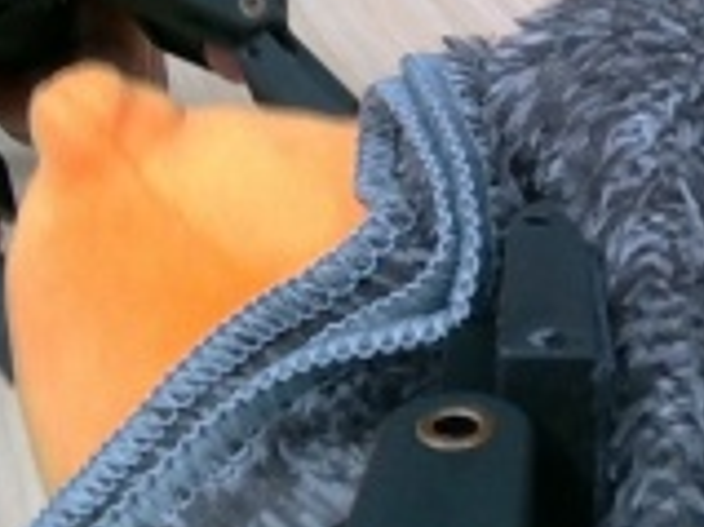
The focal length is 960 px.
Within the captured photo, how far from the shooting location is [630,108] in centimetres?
9.7

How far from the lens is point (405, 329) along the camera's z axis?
9.7 cm

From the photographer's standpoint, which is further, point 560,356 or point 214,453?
point 214,453

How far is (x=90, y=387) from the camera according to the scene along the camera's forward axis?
0.14m

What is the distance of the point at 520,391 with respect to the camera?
2.95 inches

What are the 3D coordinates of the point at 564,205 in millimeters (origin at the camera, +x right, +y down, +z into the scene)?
(22, -6, 97)

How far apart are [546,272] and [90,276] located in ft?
0.25

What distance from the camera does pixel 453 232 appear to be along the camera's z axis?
3.96 inches

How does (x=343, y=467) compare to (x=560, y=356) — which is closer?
(x=560, y=356)

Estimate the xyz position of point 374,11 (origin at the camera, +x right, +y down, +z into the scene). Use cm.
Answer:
(0.9, -9.8, 37.5)

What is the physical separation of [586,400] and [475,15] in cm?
29.9

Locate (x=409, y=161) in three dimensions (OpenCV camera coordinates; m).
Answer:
(0.007, -0.012, 0.113)

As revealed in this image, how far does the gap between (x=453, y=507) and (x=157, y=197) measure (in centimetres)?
9.0

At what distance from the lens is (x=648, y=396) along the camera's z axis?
80mm

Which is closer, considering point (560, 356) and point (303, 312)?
point (560, 356)

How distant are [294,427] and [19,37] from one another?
0.15 m

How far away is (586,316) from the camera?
7.8 cm

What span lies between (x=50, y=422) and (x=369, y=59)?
234mm

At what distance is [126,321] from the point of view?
0.452 ft

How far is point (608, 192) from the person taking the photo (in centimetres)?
9.3
